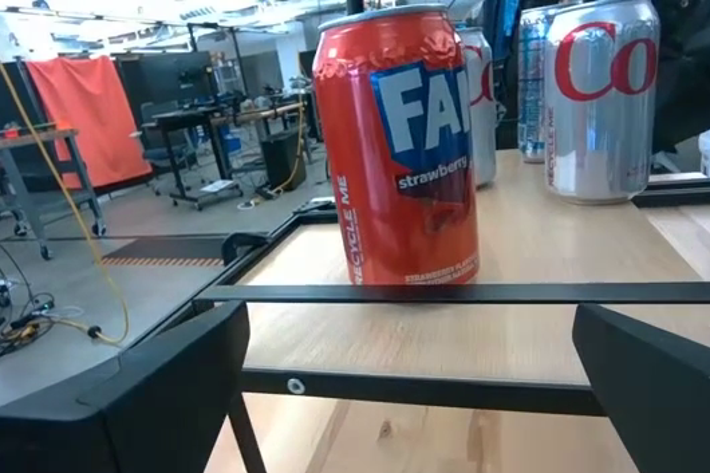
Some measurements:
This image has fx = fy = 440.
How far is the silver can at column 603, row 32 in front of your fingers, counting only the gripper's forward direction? 0.179 meters.
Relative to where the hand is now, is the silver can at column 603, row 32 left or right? Right.
